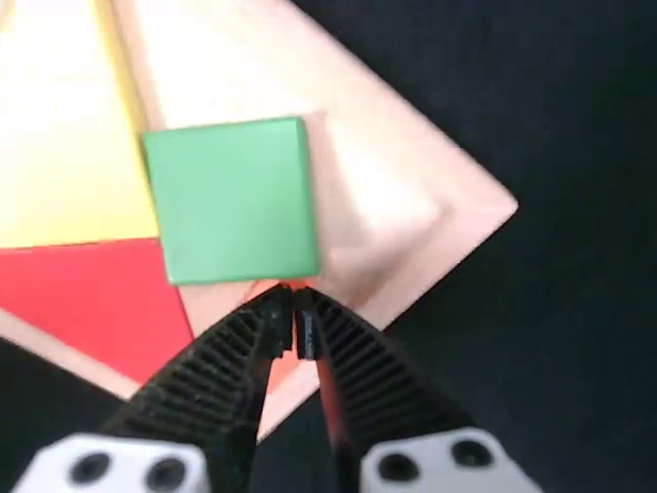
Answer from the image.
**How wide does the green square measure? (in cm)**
4.0 cm

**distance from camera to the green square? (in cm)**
11.6 cm

